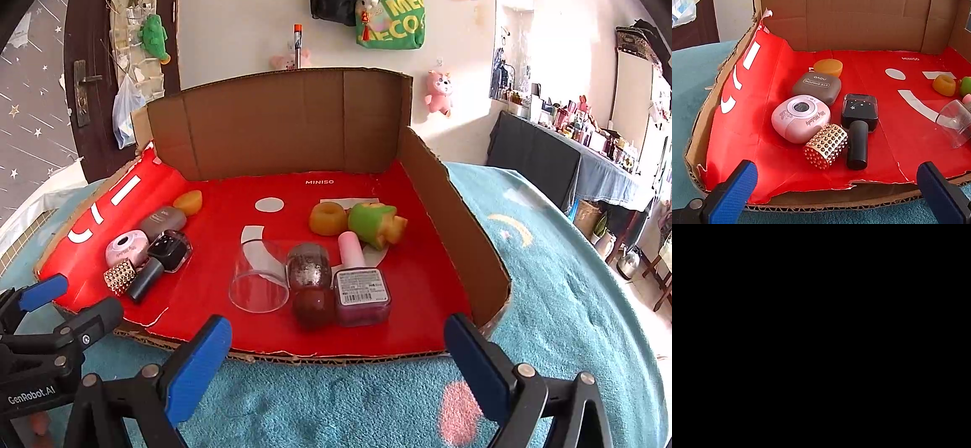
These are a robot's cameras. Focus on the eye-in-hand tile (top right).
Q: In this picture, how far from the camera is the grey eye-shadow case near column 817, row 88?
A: roughly 20.3 centimeters
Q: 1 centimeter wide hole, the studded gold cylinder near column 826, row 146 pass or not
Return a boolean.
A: false
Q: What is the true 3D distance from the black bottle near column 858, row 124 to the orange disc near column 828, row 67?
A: roughly 10.3 centimeters
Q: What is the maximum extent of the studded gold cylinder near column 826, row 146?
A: roughly 3.8 centimeters
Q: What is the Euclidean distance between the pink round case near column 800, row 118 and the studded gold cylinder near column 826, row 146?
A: roughly 3.5 centimeters
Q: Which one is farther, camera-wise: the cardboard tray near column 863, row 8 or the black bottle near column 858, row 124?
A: the cardboard tray
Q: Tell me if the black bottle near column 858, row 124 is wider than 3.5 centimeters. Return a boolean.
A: false
